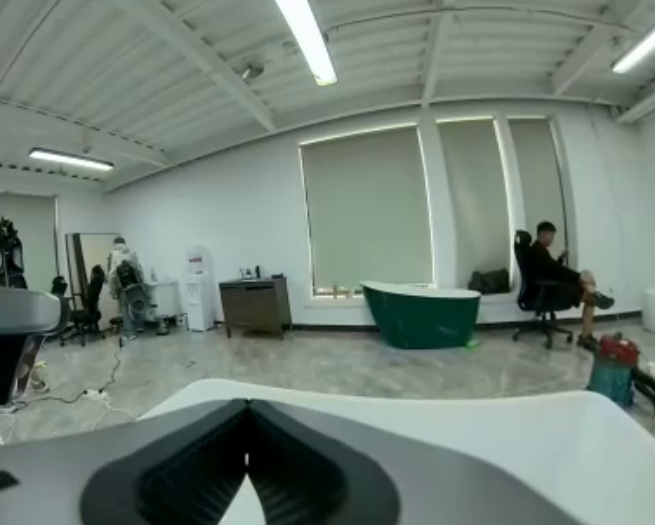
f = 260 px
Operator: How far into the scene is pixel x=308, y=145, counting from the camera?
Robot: 3.74 meters.
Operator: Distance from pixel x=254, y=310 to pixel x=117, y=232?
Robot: 3.63 meters.
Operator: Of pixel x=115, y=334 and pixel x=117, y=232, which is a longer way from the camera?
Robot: Pixel x=117, y=232.
